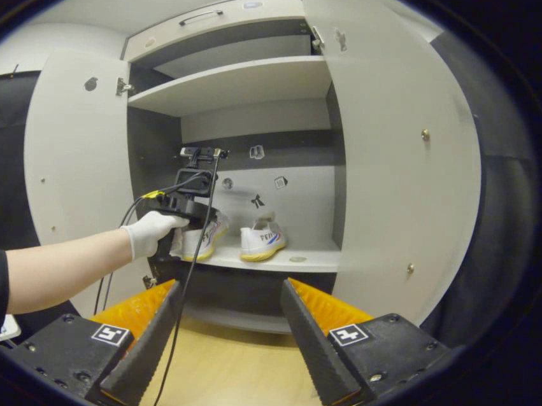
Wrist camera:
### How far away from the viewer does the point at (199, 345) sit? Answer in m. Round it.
0.42

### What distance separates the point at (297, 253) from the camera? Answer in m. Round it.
0.47

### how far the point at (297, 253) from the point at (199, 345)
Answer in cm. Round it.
41

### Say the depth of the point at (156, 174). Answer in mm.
511

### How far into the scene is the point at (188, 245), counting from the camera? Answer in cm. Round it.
38

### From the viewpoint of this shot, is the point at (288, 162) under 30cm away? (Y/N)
N

